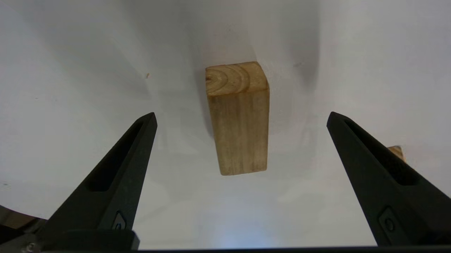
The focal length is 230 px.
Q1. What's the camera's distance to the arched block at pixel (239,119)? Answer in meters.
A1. about 0.113m

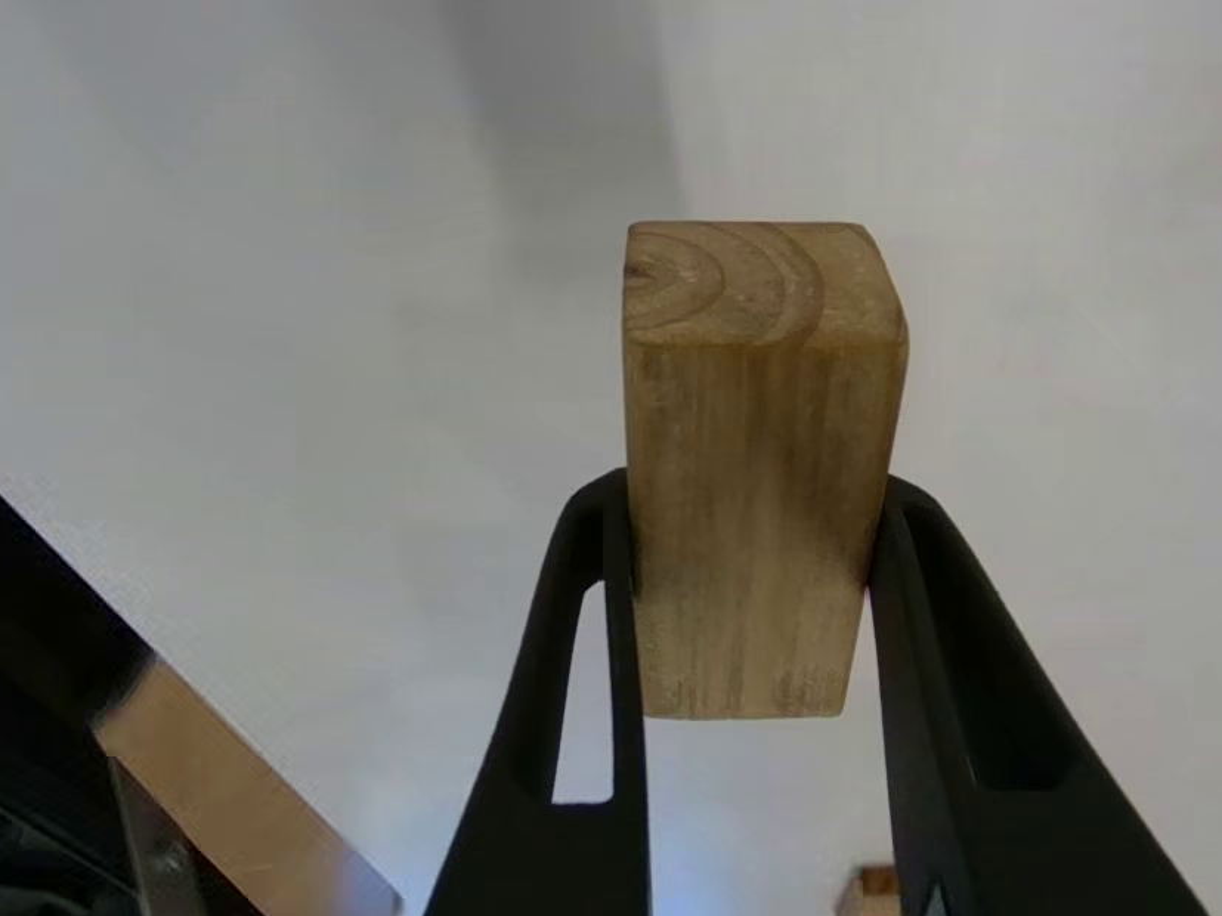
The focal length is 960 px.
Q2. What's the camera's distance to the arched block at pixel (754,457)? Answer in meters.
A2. about 0.100m

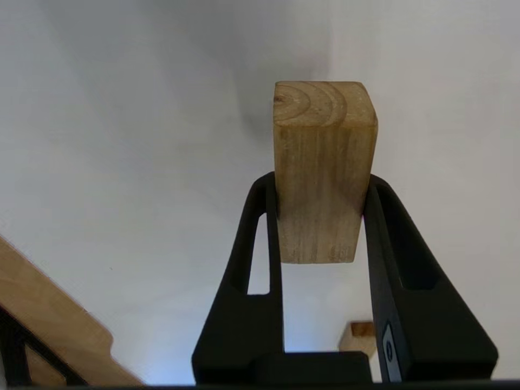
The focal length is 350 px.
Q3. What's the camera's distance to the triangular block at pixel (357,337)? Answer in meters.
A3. about 0.314m

